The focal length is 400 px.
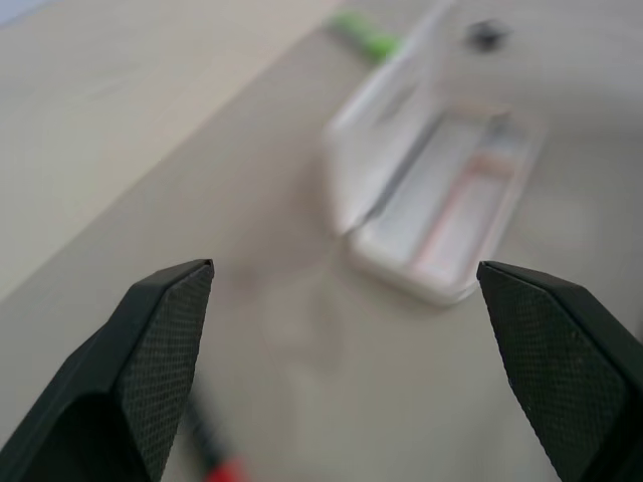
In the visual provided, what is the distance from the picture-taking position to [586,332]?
0.211 feet

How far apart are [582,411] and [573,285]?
23 millimetres

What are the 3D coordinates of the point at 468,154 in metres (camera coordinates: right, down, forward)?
(0.122, -0.073, 0.328)

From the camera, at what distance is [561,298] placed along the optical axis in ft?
0.236

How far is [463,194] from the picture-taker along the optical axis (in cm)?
30.9

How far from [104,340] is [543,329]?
3.04 inches

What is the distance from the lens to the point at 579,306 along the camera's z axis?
7.0 cm

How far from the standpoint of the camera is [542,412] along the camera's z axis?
2.93 inches

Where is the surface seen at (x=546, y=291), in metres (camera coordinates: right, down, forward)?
(0.043, 0.010, 0.075)

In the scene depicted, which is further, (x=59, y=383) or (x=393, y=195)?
(x=393, y=195)

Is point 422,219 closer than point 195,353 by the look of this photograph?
No

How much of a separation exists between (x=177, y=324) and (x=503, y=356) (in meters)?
0.072

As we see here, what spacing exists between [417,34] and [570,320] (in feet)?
0.743

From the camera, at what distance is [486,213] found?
0.298 metres

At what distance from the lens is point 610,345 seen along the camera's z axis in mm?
61

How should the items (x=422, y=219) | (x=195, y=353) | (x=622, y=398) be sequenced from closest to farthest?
(x=622, y=398), (x=195, y=353), (x=422, y=219)

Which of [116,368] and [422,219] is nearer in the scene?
[116,368]

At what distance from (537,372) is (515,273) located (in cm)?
2.1

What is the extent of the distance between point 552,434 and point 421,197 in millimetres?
250

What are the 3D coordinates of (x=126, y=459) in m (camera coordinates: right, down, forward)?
(-0.030, 0.034, 0.061)

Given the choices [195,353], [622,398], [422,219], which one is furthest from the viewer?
[422,219]

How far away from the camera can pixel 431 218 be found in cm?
29.9

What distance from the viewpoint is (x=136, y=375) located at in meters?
0.060
